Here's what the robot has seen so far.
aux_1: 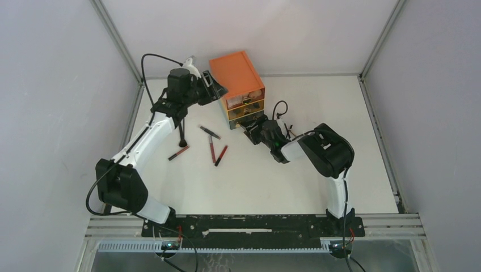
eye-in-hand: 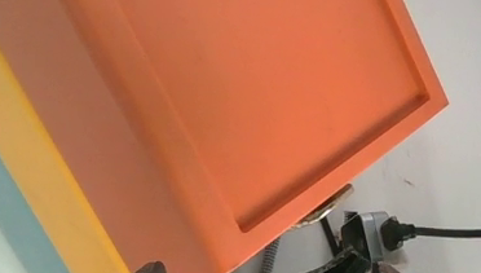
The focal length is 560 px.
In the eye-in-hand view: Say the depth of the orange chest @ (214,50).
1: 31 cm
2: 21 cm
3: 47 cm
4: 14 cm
2
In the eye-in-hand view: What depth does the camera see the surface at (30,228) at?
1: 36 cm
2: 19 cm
1
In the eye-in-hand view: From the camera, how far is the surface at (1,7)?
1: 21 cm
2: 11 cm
1
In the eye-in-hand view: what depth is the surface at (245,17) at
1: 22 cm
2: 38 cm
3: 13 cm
1
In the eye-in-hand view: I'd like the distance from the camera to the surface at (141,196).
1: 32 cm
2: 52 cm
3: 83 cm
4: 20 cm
4
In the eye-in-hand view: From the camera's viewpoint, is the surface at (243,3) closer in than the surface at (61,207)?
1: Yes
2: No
1
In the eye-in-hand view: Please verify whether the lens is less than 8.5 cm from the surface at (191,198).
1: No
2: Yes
1
